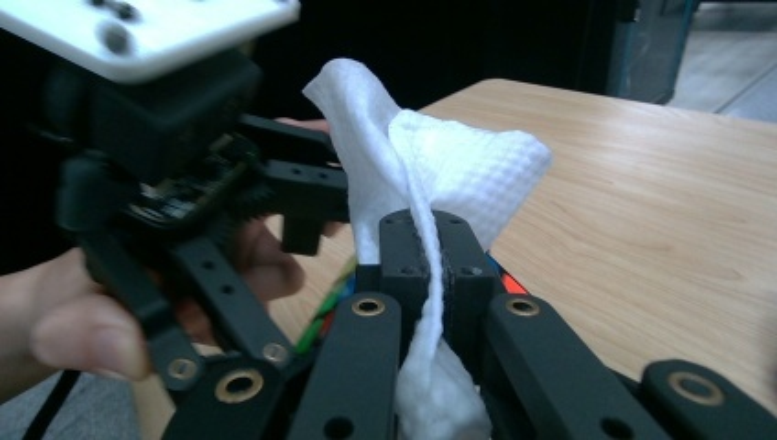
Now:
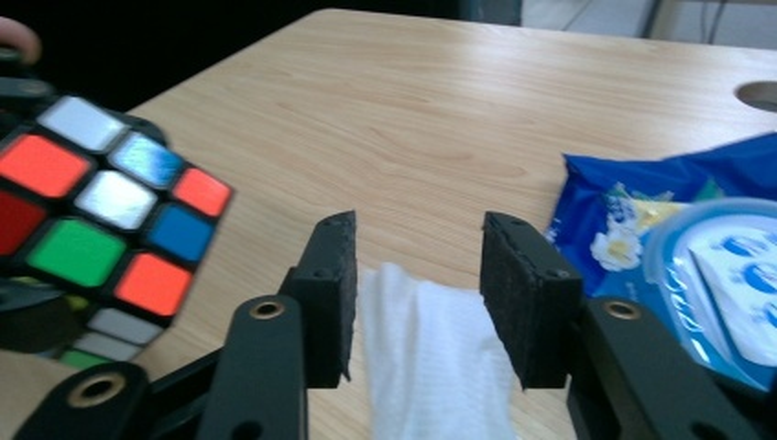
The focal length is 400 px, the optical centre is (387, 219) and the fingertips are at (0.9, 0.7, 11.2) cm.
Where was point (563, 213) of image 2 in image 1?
out of view
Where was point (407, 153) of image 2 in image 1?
[596, 234]
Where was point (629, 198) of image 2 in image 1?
out of view
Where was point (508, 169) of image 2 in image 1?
[719, 270]
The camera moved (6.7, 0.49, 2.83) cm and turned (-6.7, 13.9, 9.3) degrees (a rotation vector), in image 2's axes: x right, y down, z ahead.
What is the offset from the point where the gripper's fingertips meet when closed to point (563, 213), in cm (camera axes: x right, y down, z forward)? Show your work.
Same point in image 1: out of view, so can't triangulate
Depth by eye ~ 22.5 cm
Right of the camera = (x - centre x) * depth / focal length = (563 - 387) * 22.5 / 400 = 9.9 cm
Down from the camera = (y - centre y) * depth / focal length = (213 - 219) * 22.5 / 400 = -0.3 cm
From the fingertips = (right, down, depth) - fingertips = (9.9, -0.3, 22.5) - (0.9, 0.7, 11.2) = (9.0, -1.0, 11.3) cm
Between the fingers? no
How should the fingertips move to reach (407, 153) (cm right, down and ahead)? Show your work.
Same point in image 1: (596, 234)
Lens distortion: small
Without the rotation = (596, 234) rotated by (6.7, -13.9, -9.3) degrees = (482, 164)
Shift in x = 482 - 407 = 75 px
Pixels from centre = 482 - 387 = 95 px
Depth = (focal length * move right - pixels from centre * move ahead) / shift = (400 * 6.7 - 95 * 2.83) / 75 = (2680 - 268.85) / 75 = 2411.15 / 75 = 32.1 cm
Right of the camera = (x - centre x) * depth / focal length = (407 - 387) * 32.1 / 400 = 1.6 cm
Down from the camera = (y - centre y) * depth / focal length = (153 - 219) * 32.1 / 400 = -5.3 cm
From the fingertips = (right, down, depth) - fingertips = (1.6, -5.3, 32.1) - (0.9, 0.7, 11.2) = (0.7, -6.0, 20.9) cm
Between the fingers? no
